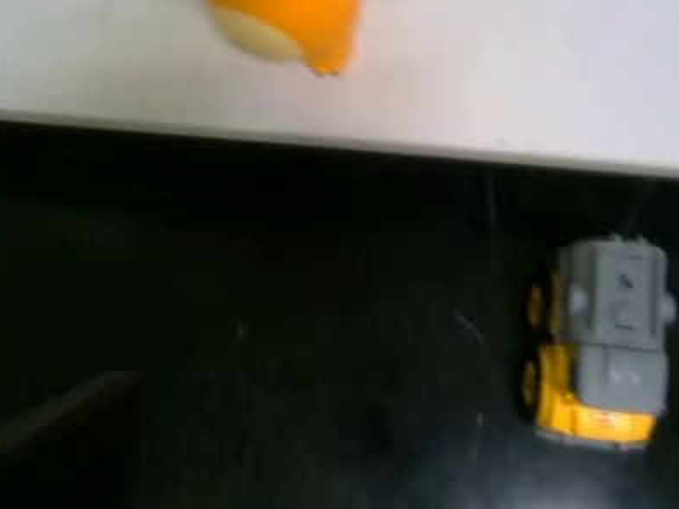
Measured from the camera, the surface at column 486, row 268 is 32 cm away.
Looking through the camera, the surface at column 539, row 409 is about 28 cm away.
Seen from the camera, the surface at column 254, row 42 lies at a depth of 23 cm.
